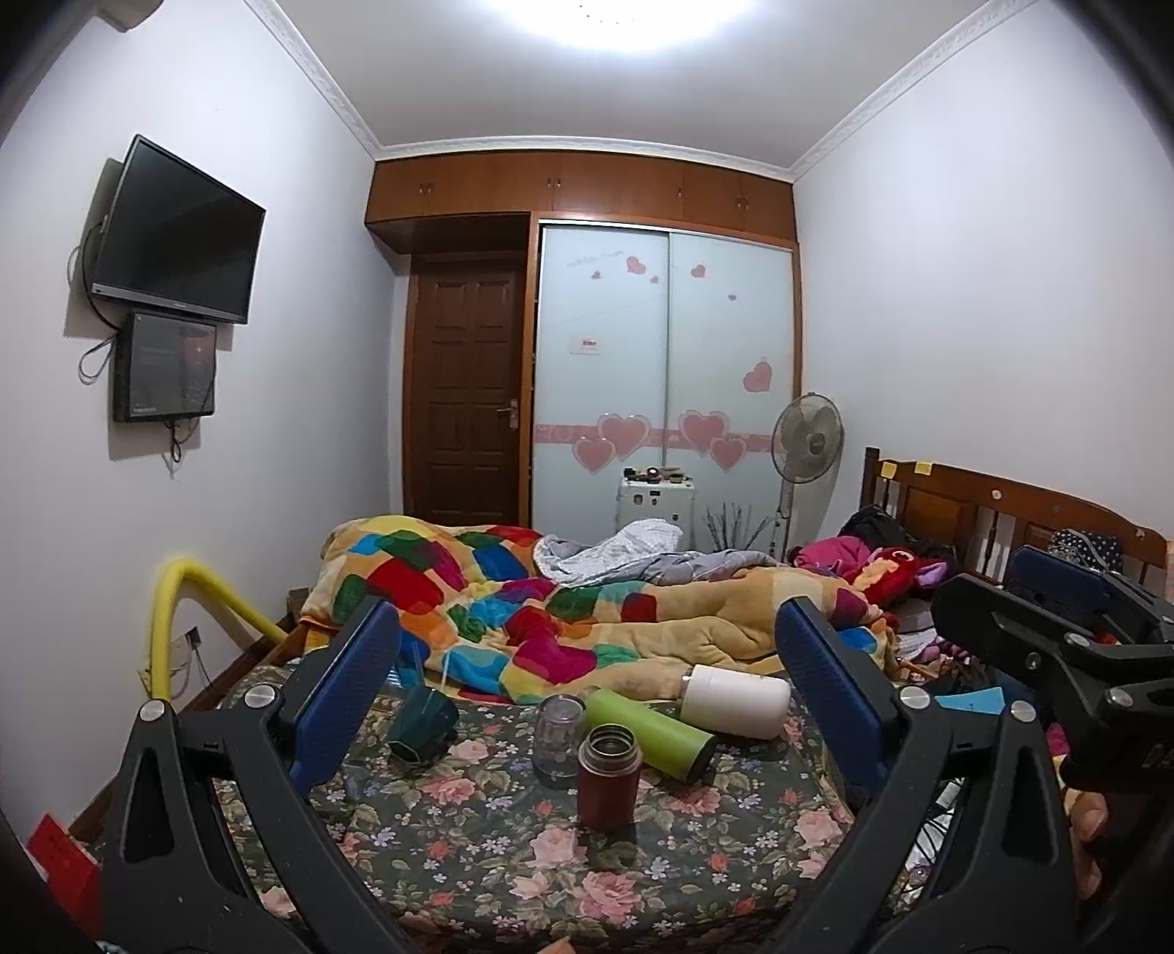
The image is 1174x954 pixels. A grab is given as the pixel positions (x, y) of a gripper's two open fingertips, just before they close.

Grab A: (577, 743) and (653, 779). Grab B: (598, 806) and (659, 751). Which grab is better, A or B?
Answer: A

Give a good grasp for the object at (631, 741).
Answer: [[567, 762], [652, 766]]

